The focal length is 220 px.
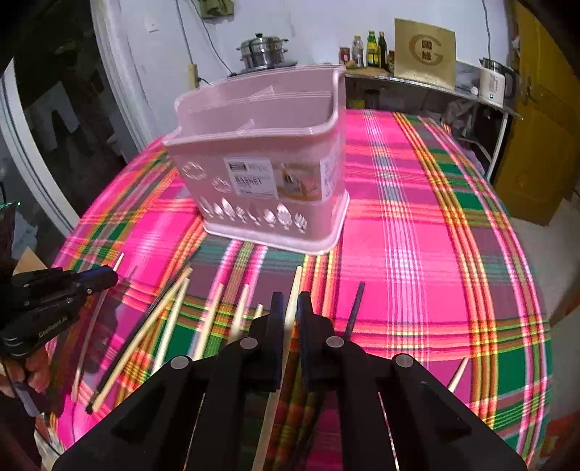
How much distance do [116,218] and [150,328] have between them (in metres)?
0.25

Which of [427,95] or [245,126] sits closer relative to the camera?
[245,126]

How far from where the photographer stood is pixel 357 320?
0.15m

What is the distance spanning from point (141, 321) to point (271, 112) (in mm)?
219

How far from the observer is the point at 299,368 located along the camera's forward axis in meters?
0.13

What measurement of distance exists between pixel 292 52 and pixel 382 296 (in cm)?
155.6

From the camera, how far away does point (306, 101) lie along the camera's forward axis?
0.14 meters

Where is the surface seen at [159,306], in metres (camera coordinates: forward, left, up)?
(0.178, 0.121, -0.060)

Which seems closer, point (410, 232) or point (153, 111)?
point (410, 232)

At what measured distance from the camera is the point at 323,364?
0.231 feet

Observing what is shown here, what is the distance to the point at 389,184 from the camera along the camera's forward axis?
0.786 ft

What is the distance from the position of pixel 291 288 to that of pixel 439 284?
0.12m

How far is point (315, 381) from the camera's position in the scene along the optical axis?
0.07 meters

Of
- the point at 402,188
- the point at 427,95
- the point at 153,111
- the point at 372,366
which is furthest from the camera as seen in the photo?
the point at 427,95

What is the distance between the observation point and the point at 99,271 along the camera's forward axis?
162 millimetres

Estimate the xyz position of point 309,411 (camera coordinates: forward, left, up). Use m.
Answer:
(0.113, -0.013, -0.108)

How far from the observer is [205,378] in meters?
0.06

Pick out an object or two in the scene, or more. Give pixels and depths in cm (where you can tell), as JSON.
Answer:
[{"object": "yellow door", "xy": [537, 127]}, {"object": "dark chopstick", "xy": [354, 308], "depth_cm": 15.6}]
